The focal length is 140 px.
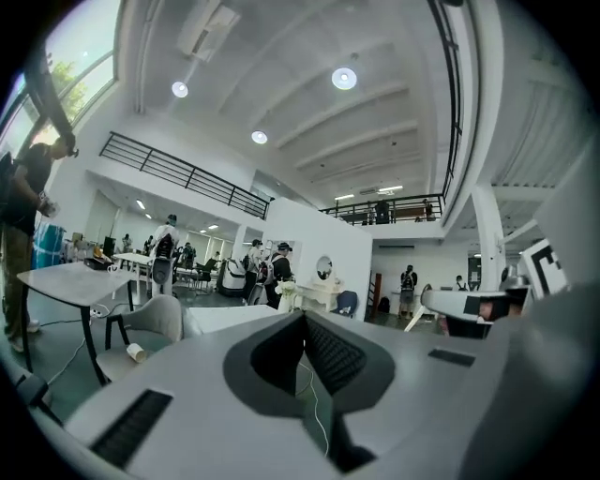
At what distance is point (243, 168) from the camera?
15.253 feet

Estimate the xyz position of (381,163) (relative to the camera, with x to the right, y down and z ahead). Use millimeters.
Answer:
(3336, -3233, 4959)

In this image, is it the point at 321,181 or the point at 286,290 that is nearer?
the point at 286,290

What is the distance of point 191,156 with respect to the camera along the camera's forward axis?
10.903 feet

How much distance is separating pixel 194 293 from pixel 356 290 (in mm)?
3820

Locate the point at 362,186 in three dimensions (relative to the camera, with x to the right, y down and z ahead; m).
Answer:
(3.222, -2.894, 6.739)

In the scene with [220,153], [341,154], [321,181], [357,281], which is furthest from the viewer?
[321,181]

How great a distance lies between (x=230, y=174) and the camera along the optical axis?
432.2 centimetres

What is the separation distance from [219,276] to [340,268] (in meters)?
3.317

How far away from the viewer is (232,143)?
423.4 centimetres

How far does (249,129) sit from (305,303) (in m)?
6.295

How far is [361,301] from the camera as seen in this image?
249.7cm

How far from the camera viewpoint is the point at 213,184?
12.982ft

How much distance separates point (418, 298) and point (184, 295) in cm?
622.5

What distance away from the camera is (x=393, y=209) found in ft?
12.315

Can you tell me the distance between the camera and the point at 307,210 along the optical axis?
3926 millimetres

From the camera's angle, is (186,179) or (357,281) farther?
(186,179)
